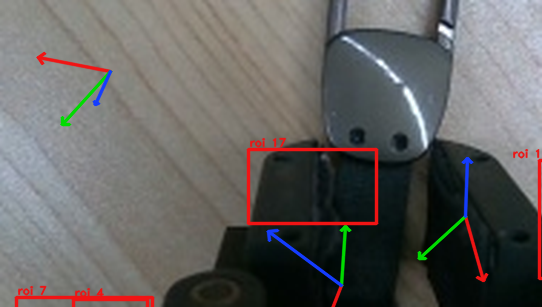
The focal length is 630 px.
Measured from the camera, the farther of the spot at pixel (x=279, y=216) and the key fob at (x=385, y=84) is the key fob at (x=385, y=84).
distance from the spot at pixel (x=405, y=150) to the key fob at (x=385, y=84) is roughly 0.7in
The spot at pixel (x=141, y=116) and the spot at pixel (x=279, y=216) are 1.9in apart.
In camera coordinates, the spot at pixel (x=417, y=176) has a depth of 4.1in.
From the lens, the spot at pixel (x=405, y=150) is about 3.3in away.
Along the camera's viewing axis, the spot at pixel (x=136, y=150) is 4.5in out.
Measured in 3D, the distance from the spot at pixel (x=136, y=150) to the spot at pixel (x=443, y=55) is 2.2in.
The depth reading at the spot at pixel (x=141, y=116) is 4.4in.
